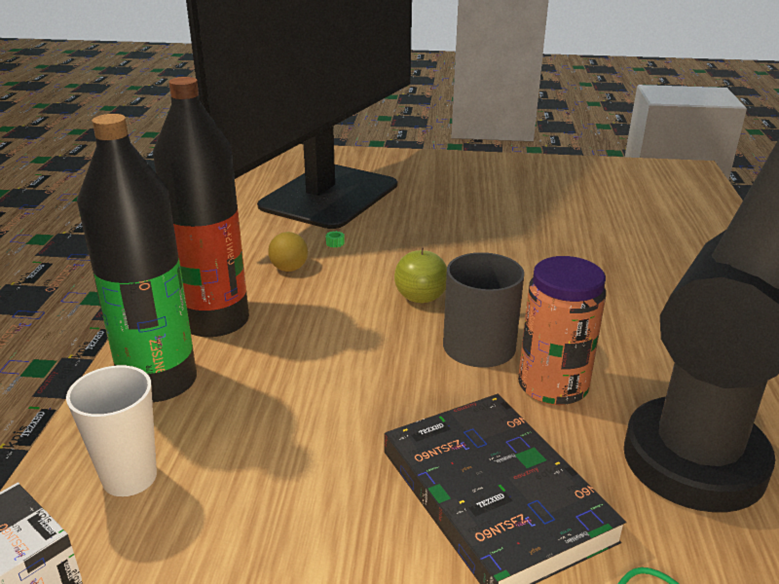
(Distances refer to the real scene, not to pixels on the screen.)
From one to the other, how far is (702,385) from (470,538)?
0.249 meters

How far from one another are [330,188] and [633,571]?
0.857 meters

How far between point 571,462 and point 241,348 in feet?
1.360

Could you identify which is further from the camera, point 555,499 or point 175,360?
point 175,360

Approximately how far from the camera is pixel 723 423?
2.295 ft

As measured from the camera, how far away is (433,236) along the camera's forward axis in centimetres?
120.5

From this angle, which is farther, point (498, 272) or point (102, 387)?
point (498, 272)

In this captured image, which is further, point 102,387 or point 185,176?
point 185,176

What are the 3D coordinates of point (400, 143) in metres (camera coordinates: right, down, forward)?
(0.052, -0.693, 3.580)

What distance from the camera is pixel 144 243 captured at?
0.760 meters

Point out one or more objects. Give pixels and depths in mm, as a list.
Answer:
- bottle (203, 212): 877 mm
- gear (335, 238): 1164 mm

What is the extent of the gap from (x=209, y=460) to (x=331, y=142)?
68.1 centimetres

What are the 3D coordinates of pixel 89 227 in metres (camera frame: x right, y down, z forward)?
(-0.294, -0.063, 0.751)

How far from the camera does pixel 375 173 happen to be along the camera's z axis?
1.393m

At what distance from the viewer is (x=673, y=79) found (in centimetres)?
451.2

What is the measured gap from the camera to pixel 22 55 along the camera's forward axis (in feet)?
16.030

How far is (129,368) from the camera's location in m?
0.729

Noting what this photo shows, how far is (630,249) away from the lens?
1.170 metres
